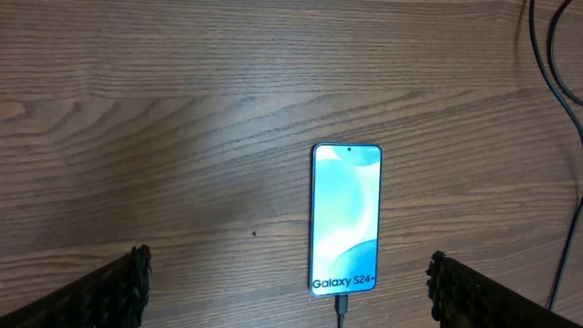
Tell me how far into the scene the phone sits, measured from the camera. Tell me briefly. Relative to the camera, the phone sits at a depth of 30.2 centimetres.
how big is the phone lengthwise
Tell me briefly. The physical length of the phone comes to roughly 15.7 centimetres.
